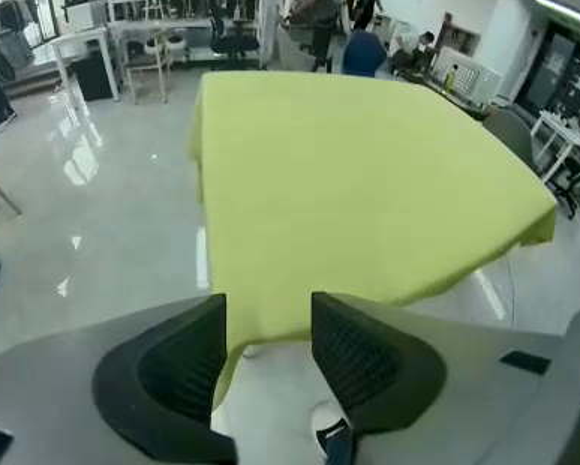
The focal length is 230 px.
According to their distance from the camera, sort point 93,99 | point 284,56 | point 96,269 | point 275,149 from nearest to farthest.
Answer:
point 275,149 → point 96,269 → point 284,56 → point 93,99

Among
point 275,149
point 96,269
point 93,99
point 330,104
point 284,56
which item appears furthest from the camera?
point 93,99

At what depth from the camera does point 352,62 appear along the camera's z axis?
2218mm

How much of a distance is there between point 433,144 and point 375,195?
12.00 inches

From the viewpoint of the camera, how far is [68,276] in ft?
3.983

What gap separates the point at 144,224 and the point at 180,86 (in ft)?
8.531

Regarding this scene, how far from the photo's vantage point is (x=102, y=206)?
5.091 ft

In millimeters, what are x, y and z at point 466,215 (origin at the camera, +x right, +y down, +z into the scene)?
(338, -19, 386)

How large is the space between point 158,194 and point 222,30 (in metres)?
2.937

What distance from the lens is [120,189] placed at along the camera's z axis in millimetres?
1670

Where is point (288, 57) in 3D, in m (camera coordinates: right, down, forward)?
(0.009, -1.599, 1.732)

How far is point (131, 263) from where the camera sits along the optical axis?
138.0 centimetres

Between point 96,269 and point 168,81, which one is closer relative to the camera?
point 96,269

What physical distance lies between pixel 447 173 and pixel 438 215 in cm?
15.2

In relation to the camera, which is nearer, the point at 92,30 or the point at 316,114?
the point at 316,114

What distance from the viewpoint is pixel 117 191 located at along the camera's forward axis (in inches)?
65.15

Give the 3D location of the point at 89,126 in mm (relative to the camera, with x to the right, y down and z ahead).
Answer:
(-2511, -1207, 2047)

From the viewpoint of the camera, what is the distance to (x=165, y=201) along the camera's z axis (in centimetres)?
168.7

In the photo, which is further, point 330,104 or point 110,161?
point 110,161

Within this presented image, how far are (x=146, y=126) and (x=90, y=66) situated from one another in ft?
4.848

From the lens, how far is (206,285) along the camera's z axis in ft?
4.614

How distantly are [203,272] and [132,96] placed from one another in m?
2.794

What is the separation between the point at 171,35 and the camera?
9.325 feet
